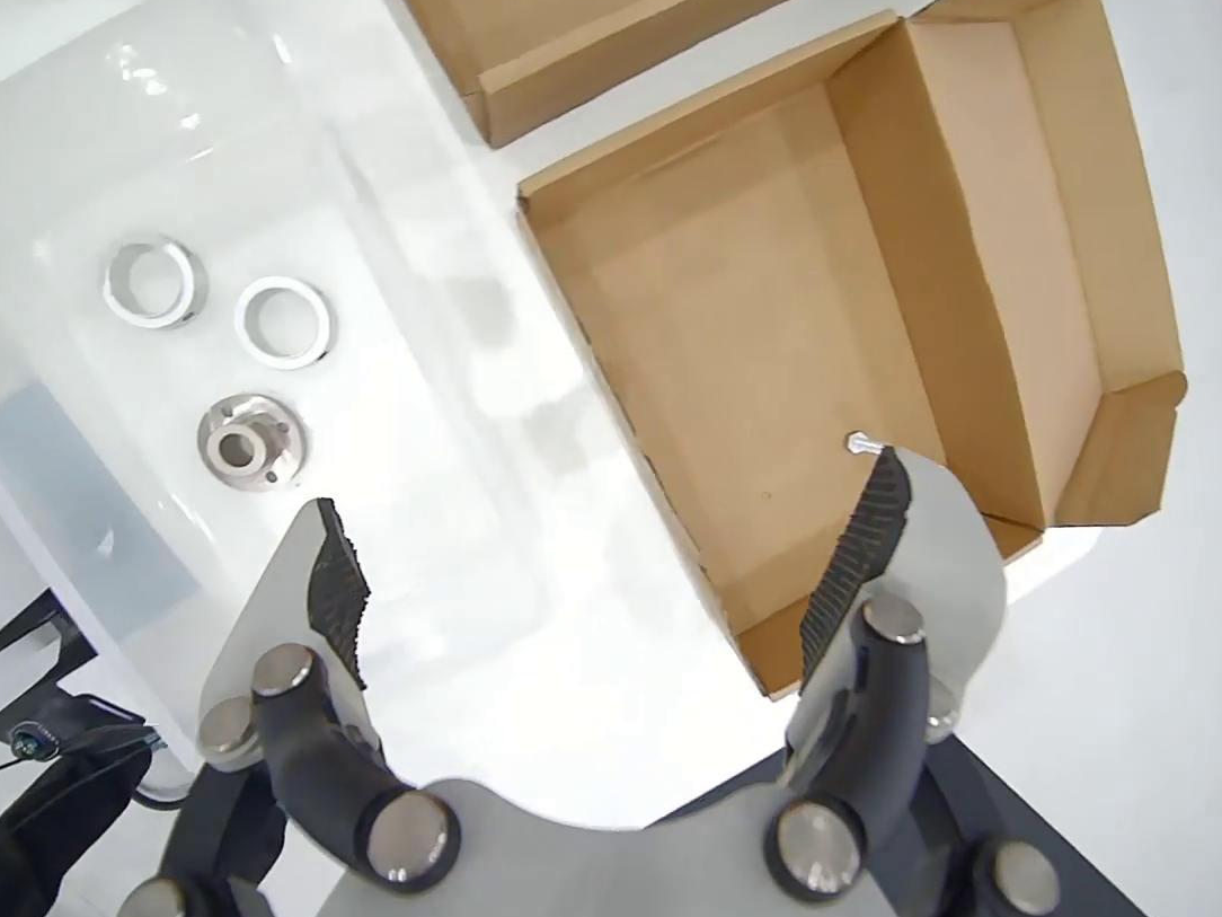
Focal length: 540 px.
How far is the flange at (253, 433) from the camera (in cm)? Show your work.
Actual size ~ 5.5 cm
Edges: (253, 394), (253, 491)
Size in the image = 491 - 394 = 97 px
Depth = focal length * actual size / size in the image = 540 * 5.5 / 97 = 30.6 cm
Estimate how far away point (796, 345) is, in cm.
34.6
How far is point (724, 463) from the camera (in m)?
0.356
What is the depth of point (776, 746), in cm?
42.2
